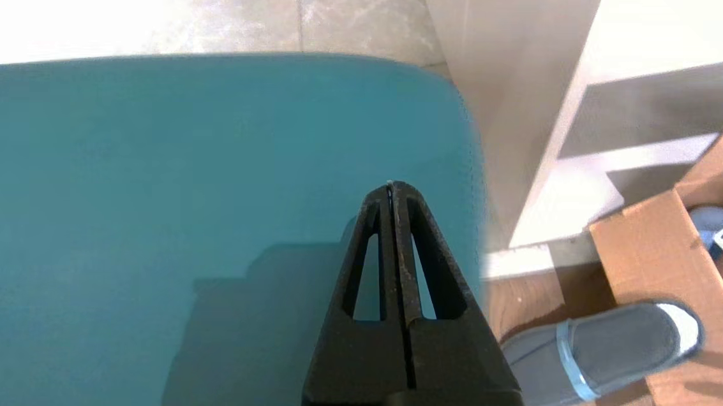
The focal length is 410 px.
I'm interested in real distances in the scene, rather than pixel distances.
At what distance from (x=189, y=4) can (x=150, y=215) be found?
1.173m

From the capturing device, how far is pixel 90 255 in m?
0.180

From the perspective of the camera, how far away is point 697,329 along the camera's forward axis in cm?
48.9

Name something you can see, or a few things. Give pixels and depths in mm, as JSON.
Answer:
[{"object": "teal seat", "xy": [171, 203], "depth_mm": 190}, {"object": "cardboard box", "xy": [649, 254], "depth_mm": 569}, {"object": "grey slipper", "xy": [598, 355], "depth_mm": 543}]

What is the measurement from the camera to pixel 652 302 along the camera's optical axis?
53.1cm

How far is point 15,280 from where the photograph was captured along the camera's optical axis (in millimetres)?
175

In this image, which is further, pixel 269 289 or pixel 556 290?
pixel 556 290

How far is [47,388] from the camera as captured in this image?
15.5 centimetres

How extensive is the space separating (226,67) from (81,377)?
166 mm

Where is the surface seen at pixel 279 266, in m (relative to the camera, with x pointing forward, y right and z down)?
(0.171, -0.035, 0.027)

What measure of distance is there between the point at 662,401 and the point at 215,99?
613 mm

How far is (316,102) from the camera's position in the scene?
0.213 m

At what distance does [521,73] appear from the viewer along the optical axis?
1.877 feet

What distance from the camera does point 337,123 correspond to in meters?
0.206

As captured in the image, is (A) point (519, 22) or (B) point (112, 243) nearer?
(B) point (112, 243)

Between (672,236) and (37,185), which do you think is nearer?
(37,185)

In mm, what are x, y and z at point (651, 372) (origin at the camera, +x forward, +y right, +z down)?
(504, 363, 213)
